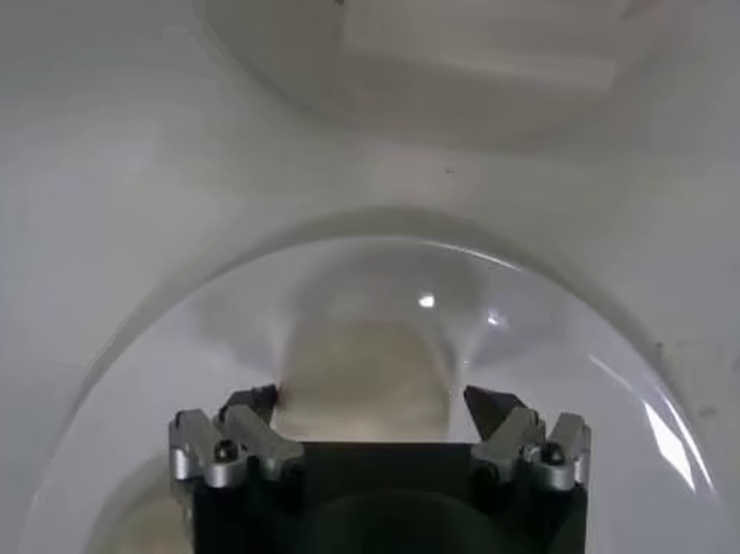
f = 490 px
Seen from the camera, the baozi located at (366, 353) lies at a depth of 0.24 m.
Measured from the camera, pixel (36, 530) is 0.21 m away.
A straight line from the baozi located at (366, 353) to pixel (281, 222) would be 0.08 m long.
